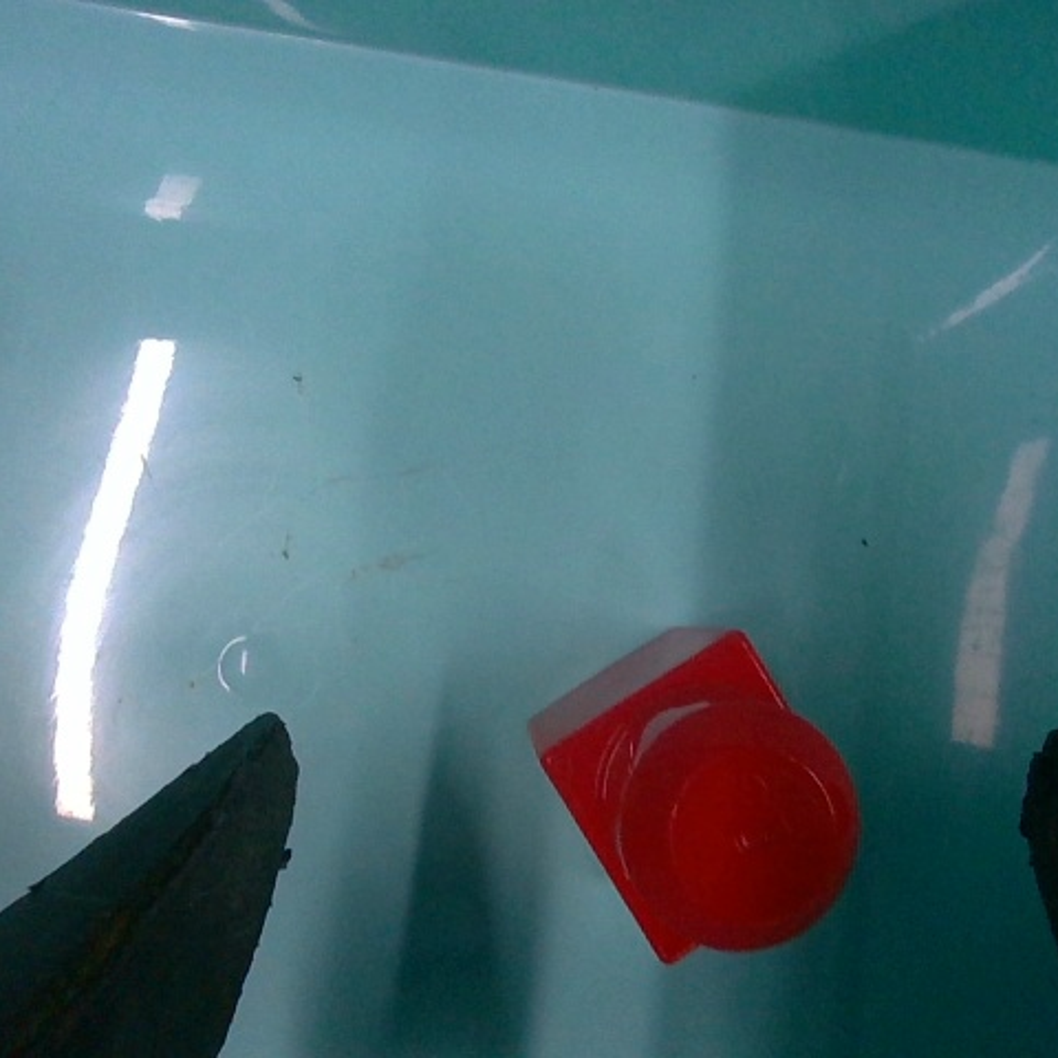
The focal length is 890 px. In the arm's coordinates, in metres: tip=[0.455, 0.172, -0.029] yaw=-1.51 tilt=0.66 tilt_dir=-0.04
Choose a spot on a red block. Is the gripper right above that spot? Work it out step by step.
Red block: pixel (706, 794)
Spot straight below the gripper: (648, 752)
Gap right in the image ≈ 0.005 m
Gap up in the image ≈ -0.003 m
Image right, in the arm's axes = (cos(yaw), sin(yaw)) = (cos(-1.51), sin(-1.51)) = (0.061, -0.998)
Image up, in the arm's axes = (-sin(yaw), cos(yaw)) = (0.998, 0.061)
Move = gap right × image right + gap up × image up = 0.005 × (0.061, -0.998) + (-0.003) × (0.998, 0.061) = (-0.003, -0.005) m
New position = tip + move = (0.455, 0.172) + (-0.003, -0.005) = (0.452, 0.167) m
Distance to move = √((-0.003)² + (-0.005)²) = 0.006 m
Lined up (within 0.02 m)? 0.006 < 0.02, so yes
